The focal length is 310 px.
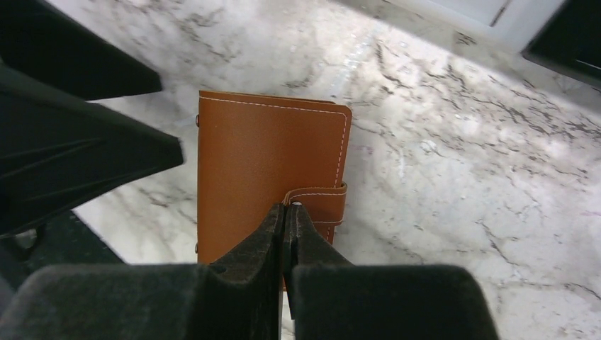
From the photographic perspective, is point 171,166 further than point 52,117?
Yes

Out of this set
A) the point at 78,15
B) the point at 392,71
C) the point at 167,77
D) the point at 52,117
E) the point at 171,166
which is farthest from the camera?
the point at 78,15

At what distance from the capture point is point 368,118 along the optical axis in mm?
178

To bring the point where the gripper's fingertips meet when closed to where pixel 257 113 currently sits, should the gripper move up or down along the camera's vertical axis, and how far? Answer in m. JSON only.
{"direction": "up", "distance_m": 0.046}

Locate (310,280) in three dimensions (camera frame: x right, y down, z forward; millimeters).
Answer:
(1, 12, 33)

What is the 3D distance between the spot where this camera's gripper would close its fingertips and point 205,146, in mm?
53

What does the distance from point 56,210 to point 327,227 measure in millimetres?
120

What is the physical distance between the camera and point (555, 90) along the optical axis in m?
0.15

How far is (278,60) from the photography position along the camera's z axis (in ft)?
0.63

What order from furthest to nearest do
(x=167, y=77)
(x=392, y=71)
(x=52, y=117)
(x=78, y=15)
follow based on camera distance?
1. (x=78, y=15)
2. (x=167, y=77)
3. (x=392, y=71)
4. (x=52, y=117)

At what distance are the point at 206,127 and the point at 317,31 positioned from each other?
0.09 meters

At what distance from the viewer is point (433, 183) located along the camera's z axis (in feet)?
0.56

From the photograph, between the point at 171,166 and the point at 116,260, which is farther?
the point at 116,260

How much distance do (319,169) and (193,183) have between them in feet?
0.38

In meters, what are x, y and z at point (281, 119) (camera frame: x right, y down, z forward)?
(-0.010, -0.025, 0.145)

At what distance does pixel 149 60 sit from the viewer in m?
0.23

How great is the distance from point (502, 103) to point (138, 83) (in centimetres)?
21.5

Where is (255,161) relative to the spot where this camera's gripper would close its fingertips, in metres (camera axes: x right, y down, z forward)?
(-0.016, -0.024, 0.002)

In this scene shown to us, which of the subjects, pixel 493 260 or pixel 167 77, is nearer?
pixel 493 260

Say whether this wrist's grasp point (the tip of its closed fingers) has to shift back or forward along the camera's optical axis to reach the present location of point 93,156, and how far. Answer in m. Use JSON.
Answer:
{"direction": "back", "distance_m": 0.022}

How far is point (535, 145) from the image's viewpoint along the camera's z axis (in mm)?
152

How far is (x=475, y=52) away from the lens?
0.513 ft

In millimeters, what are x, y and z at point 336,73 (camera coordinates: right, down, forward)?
(20, -59, 182)

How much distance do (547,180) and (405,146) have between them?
7.1cm

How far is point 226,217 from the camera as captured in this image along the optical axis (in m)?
0.16

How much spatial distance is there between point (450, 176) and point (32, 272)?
386 millimetres

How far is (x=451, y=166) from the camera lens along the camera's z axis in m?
0.17
